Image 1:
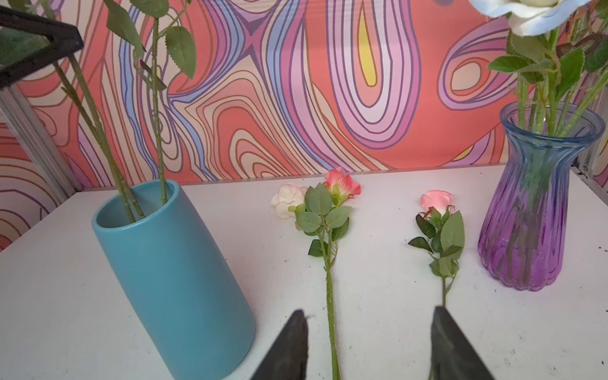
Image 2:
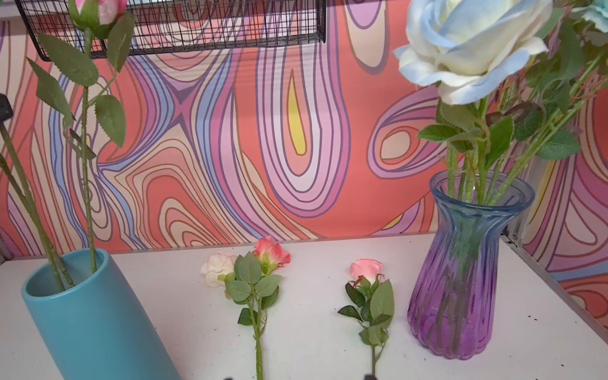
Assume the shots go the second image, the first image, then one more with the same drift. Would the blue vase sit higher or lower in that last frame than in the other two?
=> Higher.
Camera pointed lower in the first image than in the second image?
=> Yes.
